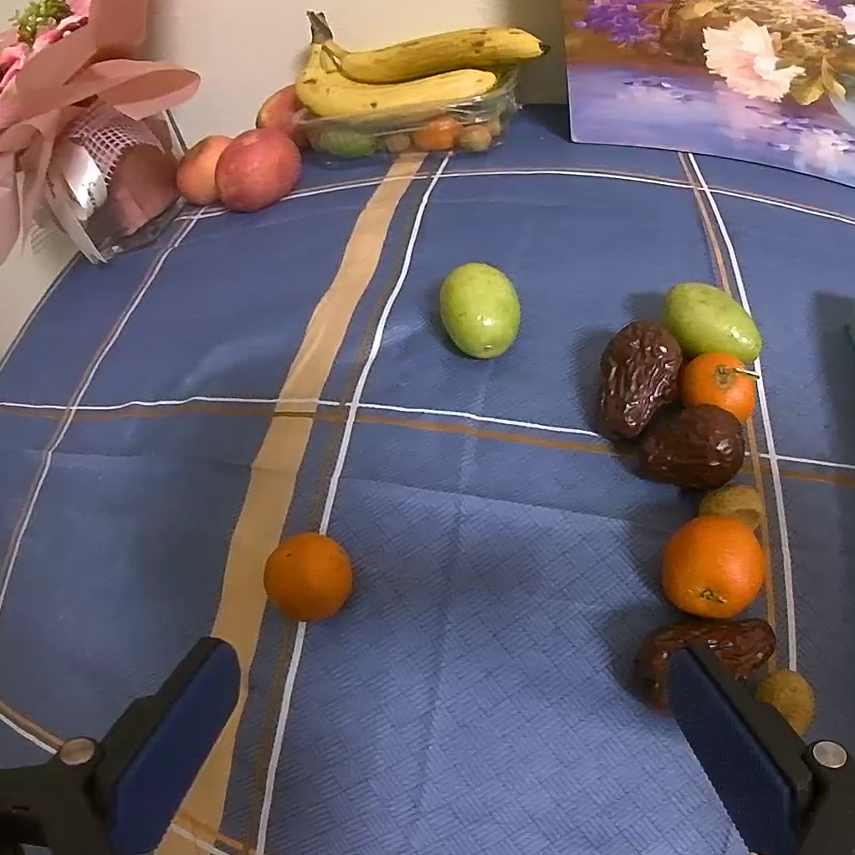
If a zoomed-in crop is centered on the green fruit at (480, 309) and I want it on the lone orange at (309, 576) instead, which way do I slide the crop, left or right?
Left.
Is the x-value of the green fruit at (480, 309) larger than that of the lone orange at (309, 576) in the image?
Yes.
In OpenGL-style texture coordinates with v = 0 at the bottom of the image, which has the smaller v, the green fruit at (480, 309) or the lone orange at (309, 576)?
The lone orange.
